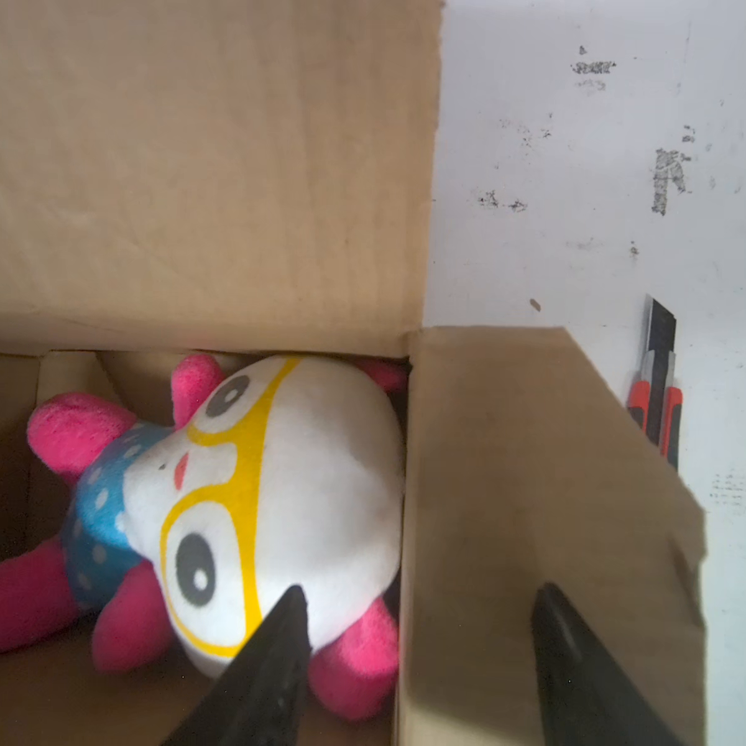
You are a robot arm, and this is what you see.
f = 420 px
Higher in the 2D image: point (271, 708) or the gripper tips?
the gripper tips
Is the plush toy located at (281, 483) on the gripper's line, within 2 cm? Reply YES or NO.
NO
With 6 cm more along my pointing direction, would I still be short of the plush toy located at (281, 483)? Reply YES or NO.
NO
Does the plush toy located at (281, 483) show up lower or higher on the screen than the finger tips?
higher
